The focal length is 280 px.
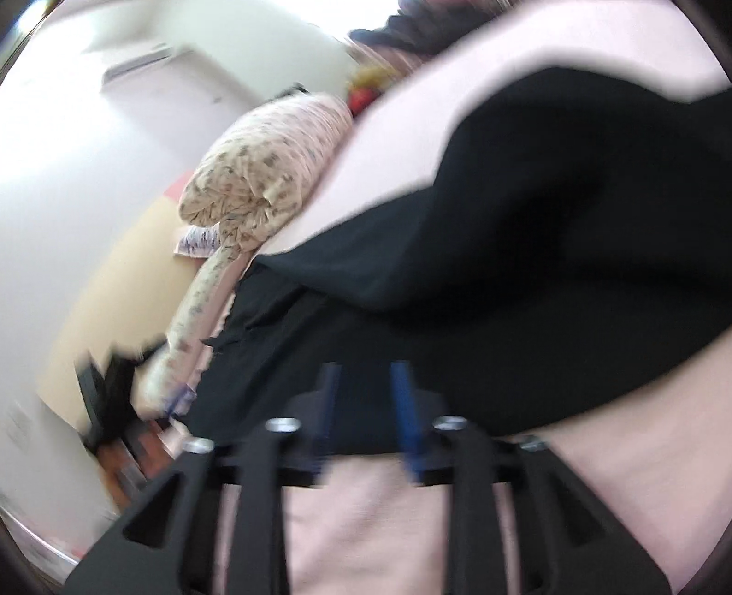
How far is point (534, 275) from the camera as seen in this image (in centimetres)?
13.6

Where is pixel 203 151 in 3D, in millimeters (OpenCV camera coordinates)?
(-1157, -1042, 1593)

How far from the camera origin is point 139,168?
117.1cm

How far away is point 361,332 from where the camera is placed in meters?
0.227

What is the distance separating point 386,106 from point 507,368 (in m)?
0.962

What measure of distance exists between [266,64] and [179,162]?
1.248 m

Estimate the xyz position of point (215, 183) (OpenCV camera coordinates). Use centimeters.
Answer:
(-45.1, -34.2, 71.7)

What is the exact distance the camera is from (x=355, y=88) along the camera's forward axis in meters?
1.493

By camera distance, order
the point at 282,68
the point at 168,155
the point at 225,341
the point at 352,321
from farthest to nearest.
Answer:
the point at 282,68 → the point at 168,155 → the point at 225,341 → the point at 352,321

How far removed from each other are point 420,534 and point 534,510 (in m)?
0.083

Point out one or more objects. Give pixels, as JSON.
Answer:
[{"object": "pants", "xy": [528, 238]}]

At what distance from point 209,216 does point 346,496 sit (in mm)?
985

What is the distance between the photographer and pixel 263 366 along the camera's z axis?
1.034 feet

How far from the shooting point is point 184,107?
4.992ft

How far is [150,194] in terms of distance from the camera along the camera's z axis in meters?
1.208

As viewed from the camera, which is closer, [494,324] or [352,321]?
[494,324]

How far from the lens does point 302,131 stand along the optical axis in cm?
74.3

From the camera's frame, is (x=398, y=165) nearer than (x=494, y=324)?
No
